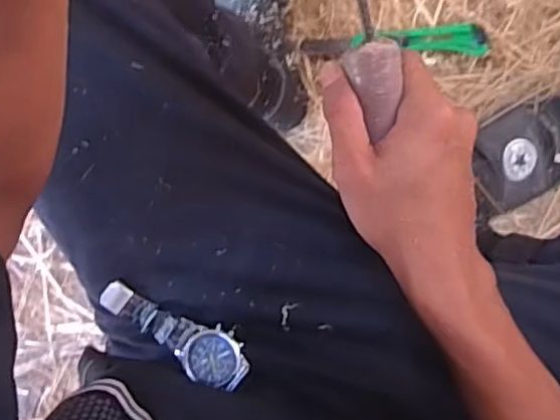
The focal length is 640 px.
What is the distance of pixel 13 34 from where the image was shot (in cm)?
18.5

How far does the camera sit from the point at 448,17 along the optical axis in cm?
70.1

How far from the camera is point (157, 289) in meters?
0.425

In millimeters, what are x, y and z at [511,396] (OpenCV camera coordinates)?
(116, 94, 335)

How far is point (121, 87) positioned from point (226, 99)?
6.4cm

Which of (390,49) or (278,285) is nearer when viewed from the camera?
(390,49)

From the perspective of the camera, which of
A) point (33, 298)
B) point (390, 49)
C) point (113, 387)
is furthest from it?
point (33, 298)

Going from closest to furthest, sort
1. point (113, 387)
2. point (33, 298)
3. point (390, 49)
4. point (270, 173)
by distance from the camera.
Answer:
point (390, 49) < point (113, 387) < point (270, 173) < point (33, 298)

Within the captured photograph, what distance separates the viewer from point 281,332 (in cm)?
43.3

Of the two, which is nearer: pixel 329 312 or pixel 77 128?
pixel 77 128

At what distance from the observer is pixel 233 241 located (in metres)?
0.408

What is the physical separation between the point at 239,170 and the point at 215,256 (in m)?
0.060

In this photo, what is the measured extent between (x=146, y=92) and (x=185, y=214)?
8.0 centimetres

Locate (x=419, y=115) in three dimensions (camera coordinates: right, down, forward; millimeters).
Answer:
(70, -48, 326)

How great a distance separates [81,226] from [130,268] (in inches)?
1.69

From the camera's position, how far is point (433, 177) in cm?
32.8

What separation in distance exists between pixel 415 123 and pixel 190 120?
0.442 ft

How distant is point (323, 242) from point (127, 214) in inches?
4.98

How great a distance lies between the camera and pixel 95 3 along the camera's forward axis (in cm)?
34.2

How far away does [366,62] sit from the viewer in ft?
1.063

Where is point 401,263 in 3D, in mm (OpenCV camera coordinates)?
(63, 28, 337)

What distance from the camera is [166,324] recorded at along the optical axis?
43.2 centimetres

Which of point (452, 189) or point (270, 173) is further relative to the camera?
point (270, 173)
